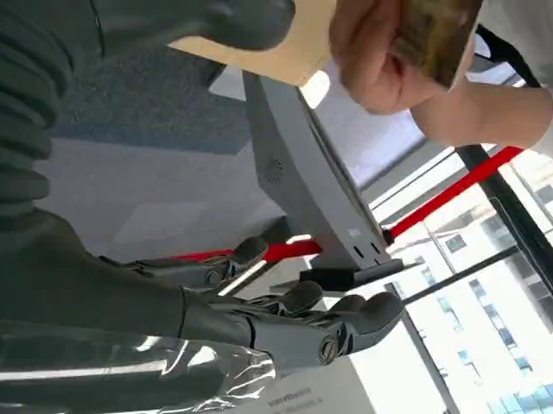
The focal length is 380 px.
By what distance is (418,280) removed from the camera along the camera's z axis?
371.2 cm

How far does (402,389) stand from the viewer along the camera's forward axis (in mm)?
2934

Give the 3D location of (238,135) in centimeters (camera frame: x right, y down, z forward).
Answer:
(-19.5, -37.8, 200.5)

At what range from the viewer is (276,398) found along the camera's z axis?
324.7 cm

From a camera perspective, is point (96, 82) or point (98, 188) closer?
point (96, 82)

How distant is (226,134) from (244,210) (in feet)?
3.26

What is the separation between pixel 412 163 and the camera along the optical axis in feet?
10.92

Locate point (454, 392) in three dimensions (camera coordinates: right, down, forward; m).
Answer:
(1.650, 1.715, 3.310)

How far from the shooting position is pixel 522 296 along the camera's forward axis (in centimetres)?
302.7

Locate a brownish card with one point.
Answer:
(437, 30)

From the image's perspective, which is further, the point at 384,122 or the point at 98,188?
the point at 384,122

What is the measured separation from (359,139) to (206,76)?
1.44 m

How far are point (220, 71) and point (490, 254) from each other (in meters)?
2.94

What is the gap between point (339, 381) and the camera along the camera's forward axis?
2850mm

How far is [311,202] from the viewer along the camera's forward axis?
49.02 inches

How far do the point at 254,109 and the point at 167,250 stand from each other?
5.952 feet

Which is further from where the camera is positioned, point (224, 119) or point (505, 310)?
point (505, 310)

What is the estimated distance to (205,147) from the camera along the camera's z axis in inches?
77.84
